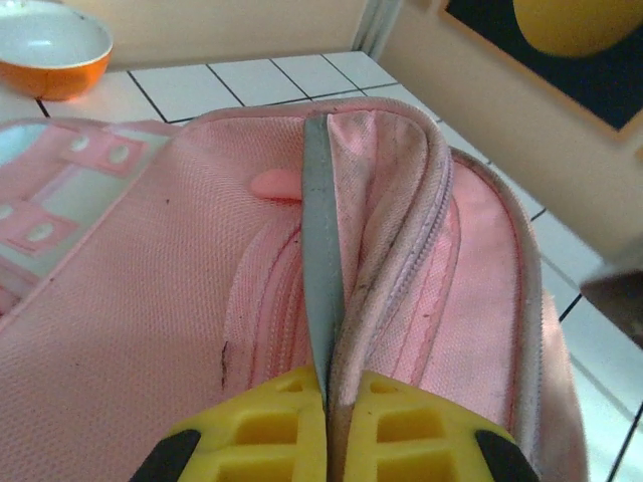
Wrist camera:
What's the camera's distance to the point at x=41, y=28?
Roughly 388 mm
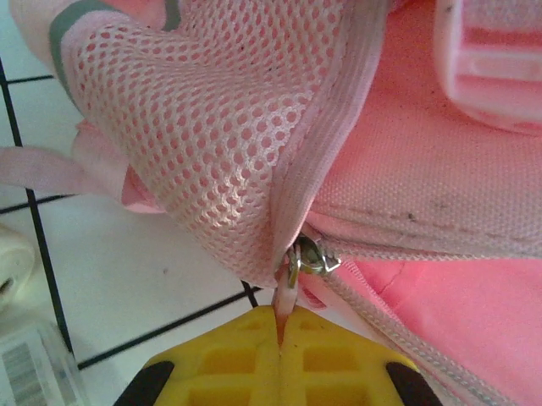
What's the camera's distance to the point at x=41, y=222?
Roughly 196 mm
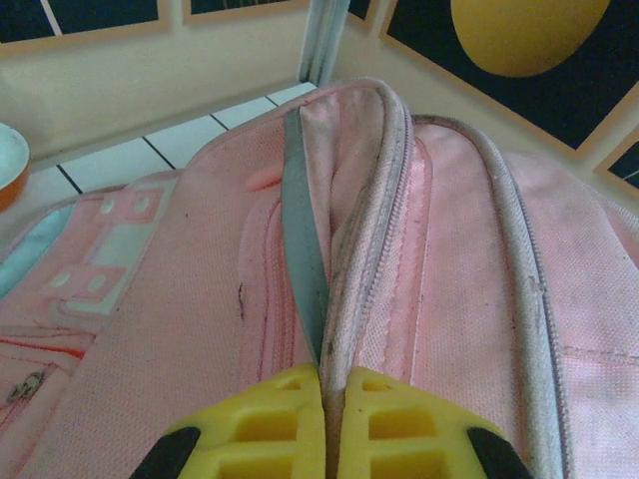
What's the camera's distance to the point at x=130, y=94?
Roughly 478 mm
